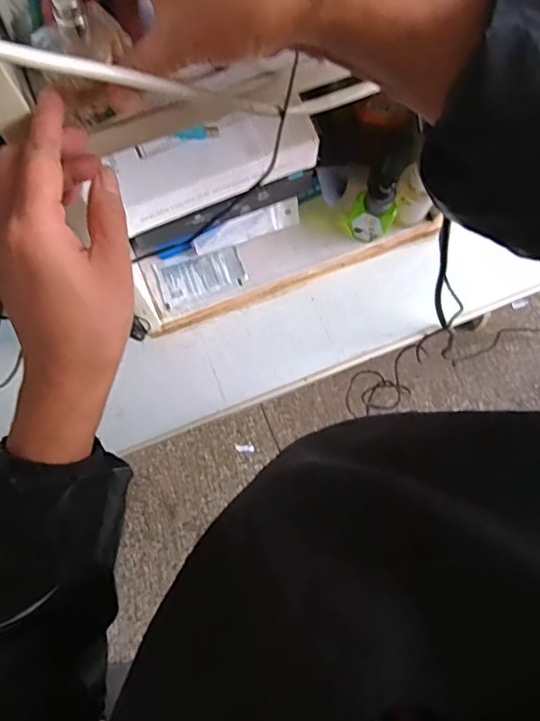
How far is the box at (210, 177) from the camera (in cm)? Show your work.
Endpoints: (122, 201), (317, 133)
Physical size ≈ 19.5 cm
Size in pixels = sqrt((317 - 122)^2 + (201 - 133)^2) = 207 px
Focal length ≈ 560 px
Depth = focal length * physical size / size in pixels = 560 * 19.5 / 207 = 52.8 cm
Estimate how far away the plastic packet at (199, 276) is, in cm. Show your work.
Endpoints: (157, 292), (240, 259)
Physical size ≈ 10.5 cm
Size in pixels = sqrt((240 - 157)^2 + (292 - 259)^2) = 89 px
Depth = focal length * physical size / size in pixels = 560 * 10.5 / 89 = 66.1 cm
